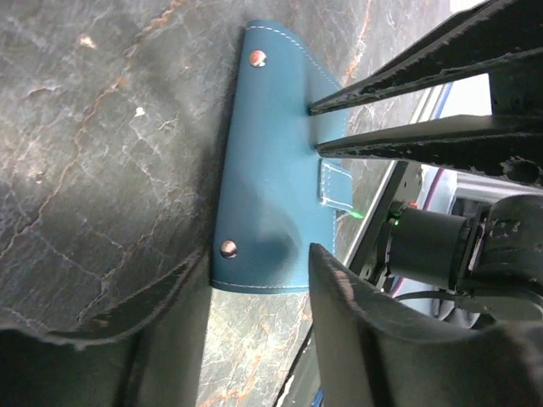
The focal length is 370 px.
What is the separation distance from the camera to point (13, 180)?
8.9 cm

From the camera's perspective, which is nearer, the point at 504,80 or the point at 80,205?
the point at 80,205

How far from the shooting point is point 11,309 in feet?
0.31

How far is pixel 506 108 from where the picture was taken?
5.87 inches

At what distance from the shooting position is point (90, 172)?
10.5cm

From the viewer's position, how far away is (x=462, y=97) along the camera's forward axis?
534mm

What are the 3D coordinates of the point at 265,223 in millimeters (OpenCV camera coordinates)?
(-3, 8, 142)

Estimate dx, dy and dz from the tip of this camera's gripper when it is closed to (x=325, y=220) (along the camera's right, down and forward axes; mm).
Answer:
(30, -11, 22)

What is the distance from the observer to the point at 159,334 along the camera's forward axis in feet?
0.20

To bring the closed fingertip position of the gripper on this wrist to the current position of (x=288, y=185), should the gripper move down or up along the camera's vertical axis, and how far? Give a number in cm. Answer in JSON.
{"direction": "up", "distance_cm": 2.6}

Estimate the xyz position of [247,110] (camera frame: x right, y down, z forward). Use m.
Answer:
(-0.010, -0.036, 0.143)

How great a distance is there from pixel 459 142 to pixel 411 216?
204 millimetres

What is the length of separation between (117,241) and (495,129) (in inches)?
4.87

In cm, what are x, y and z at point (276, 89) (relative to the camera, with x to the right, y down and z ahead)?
(0.2, -4.5, 14.6)

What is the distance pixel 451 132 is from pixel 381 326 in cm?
8.4

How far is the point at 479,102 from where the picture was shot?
0.52m

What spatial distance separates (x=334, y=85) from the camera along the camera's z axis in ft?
0.60

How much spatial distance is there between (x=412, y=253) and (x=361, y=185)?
0.238 ft

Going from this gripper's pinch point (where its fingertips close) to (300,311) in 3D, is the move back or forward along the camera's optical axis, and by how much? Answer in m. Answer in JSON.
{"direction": "forward", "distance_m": 0.088}

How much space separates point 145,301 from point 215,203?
0.228 feet

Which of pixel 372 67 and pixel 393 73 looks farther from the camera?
pixel 372 67

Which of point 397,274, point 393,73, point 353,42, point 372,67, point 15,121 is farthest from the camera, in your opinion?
point 397,274

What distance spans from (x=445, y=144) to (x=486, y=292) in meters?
0.18

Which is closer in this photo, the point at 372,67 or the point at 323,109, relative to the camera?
the point at 323,109

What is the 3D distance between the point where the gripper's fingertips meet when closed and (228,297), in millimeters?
36

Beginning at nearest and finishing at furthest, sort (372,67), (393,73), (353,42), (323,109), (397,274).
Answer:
(393,73)
(323,109)
(353,42)
(372,67)
(397,274)

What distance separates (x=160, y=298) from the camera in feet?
0.29
